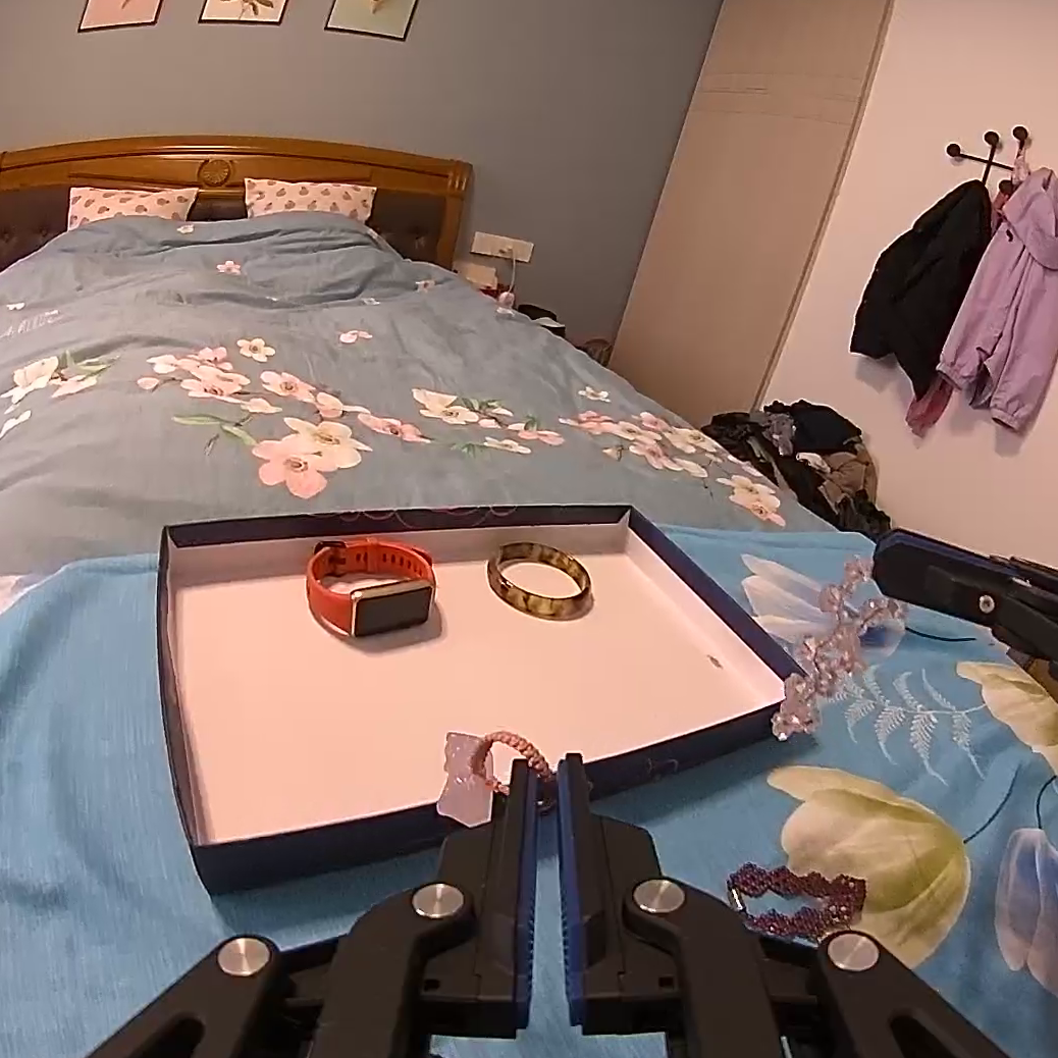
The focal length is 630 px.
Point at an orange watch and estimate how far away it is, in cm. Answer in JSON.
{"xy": [401, 604], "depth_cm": 29.5}
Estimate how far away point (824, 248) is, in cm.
165.8
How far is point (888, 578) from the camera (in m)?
0.18
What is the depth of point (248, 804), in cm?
20.6
